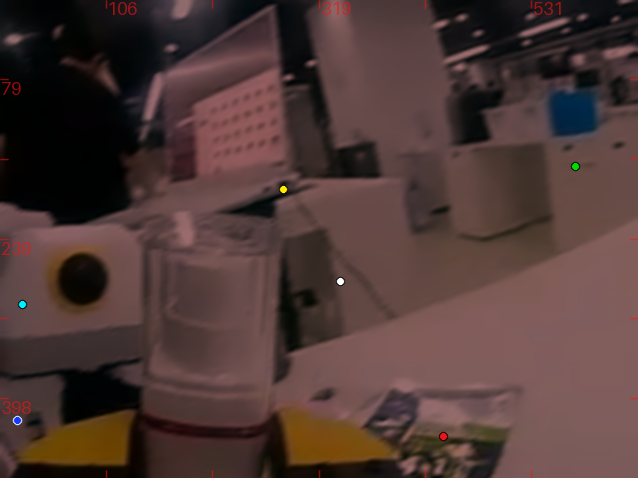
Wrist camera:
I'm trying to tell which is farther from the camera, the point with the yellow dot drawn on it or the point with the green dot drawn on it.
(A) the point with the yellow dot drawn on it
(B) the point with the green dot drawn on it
(B) the point with the green dot drawn on it
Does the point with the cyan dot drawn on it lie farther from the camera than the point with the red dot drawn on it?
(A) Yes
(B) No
(B) No
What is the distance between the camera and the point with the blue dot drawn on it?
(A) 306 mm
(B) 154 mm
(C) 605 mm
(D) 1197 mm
(B) 154 mm
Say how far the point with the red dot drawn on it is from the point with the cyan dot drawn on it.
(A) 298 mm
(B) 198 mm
(A) 298 mm
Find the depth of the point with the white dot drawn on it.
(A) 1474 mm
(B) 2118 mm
(B) 2118 mm
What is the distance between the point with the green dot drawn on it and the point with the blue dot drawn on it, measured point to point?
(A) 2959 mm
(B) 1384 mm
(A) 2959 mm
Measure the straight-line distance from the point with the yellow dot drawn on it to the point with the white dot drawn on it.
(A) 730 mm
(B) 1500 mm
(B) 1500 mm
